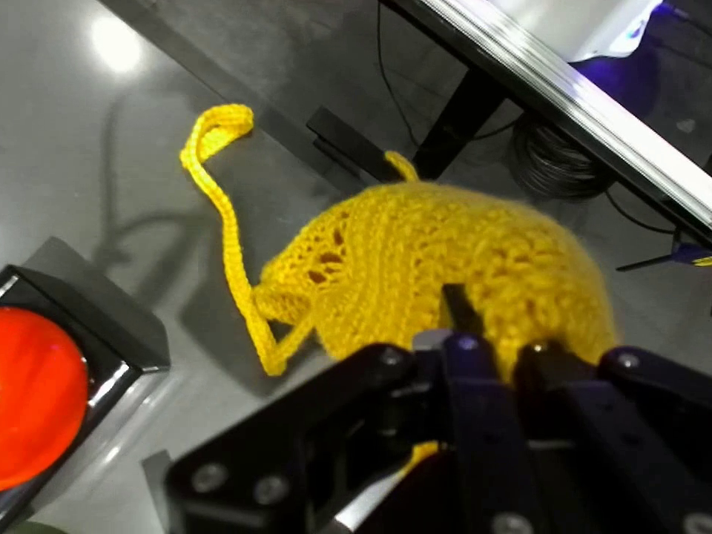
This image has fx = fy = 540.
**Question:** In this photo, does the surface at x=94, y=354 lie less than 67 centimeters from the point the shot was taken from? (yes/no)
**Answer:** Yes

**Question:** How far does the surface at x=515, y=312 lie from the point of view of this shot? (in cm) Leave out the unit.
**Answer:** 14.0

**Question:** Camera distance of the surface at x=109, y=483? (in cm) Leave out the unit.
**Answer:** 35.3

